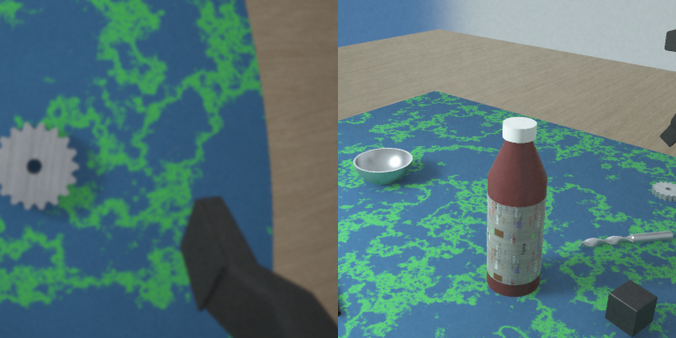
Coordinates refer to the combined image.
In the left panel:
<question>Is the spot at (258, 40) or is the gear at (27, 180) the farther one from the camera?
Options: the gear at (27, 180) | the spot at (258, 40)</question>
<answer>the spot at (258, 40)</answer>
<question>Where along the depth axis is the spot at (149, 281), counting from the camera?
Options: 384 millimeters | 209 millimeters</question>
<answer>209 millimeters</answer>
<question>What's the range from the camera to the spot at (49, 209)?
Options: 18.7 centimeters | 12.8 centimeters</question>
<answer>18.7 centimeters</answer>
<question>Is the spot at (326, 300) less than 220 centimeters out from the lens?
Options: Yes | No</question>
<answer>Yes</answer>
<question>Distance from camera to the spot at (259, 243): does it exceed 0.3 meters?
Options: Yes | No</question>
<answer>No</answer>
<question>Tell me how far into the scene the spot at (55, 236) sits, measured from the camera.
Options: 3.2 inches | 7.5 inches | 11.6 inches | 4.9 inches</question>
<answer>7.5 inches</answer>
